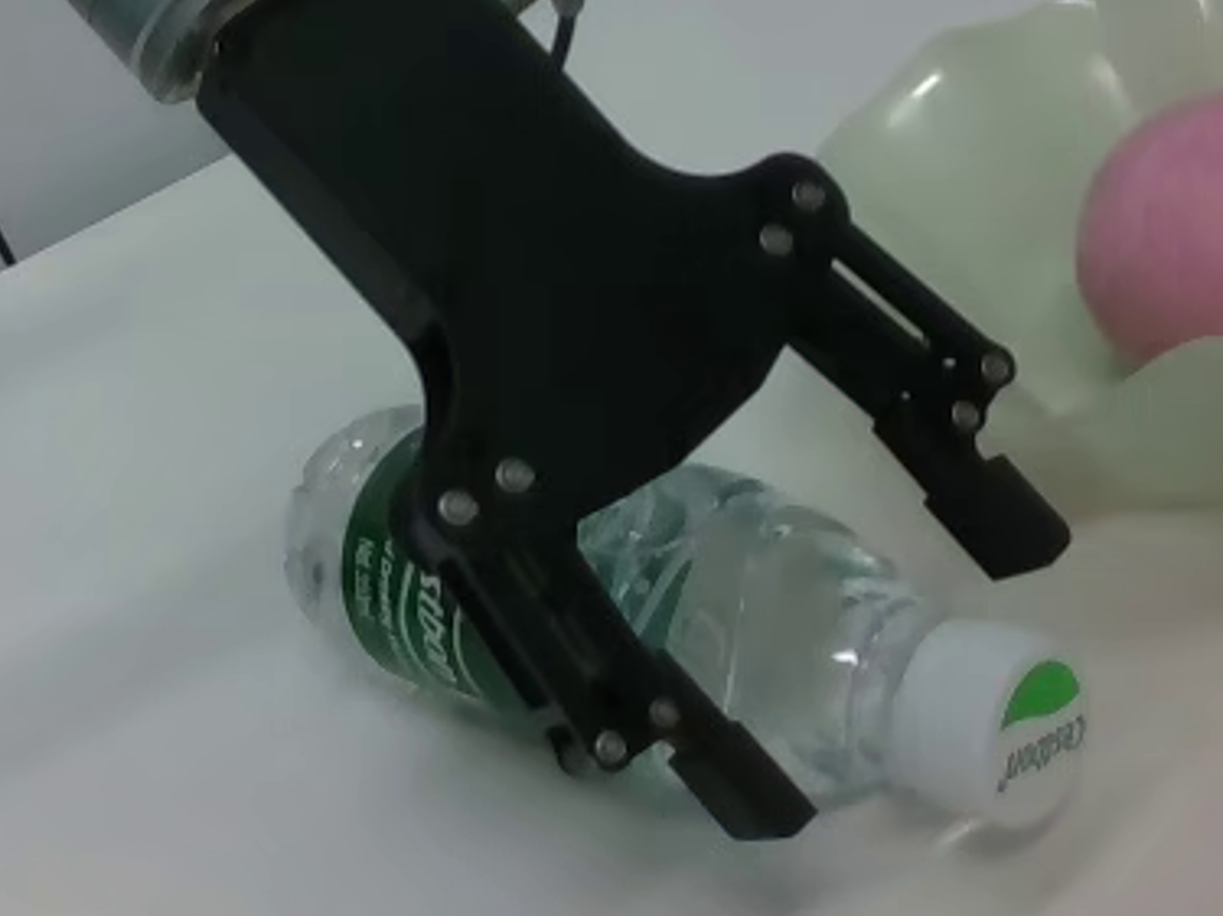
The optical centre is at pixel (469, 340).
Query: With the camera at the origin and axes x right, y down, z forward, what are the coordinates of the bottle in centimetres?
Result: 6.7, 5.8, 32.8
